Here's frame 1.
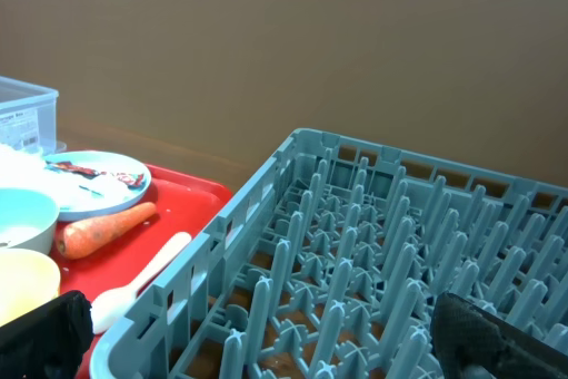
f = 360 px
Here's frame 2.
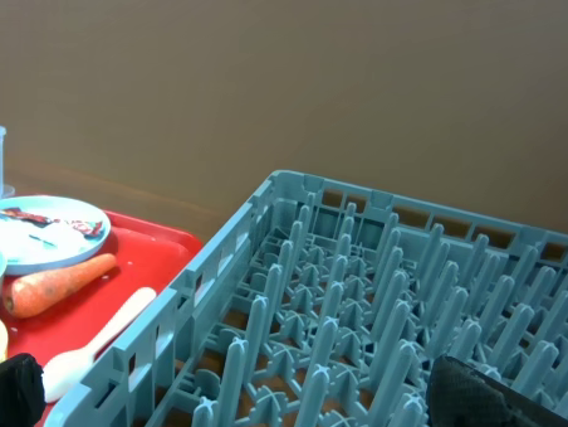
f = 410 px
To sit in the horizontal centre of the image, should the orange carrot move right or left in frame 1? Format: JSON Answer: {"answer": "right"}
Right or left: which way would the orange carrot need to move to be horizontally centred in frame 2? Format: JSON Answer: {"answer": "right"}
